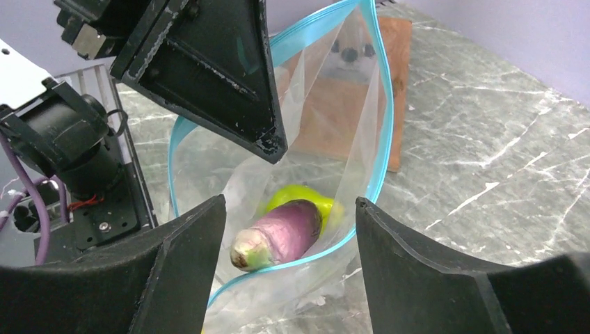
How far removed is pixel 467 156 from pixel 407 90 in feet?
0.543

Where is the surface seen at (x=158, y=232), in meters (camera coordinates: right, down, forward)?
(-0.046, 0.022, 0.098)

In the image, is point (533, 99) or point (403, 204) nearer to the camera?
point (403, 204)

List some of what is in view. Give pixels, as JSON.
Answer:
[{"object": "purple toy vegetable", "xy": [282, 233]}, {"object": "green fruit", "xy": [303, 196]}]

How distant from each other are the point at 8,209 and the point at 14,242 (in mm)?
53

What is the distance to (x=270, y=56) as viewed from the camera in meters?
0.137

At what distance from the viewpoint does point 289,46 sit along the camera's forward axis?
0.490ft

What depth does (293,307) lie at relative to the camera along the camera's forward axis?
32.0 cm

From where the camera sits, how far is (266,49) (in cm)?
13.4

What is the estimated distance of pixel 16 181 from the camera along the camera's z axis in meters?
0.415

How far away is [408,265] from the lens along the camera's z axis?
2.93 inches

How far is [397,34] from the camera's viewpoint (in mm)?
648

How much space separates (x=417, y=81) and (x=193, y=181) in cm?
43.2

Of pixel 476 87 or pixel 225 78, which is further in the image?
pixel 476 87

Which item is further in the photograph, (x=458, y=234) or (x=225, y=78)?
(x=458, y=234)

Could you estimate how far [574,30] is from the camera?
497mm

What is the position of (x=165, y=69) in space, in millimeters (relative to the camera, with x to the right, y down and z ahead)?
(-57, -41, 128)

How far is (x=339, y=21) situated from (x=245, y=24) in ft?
0.178
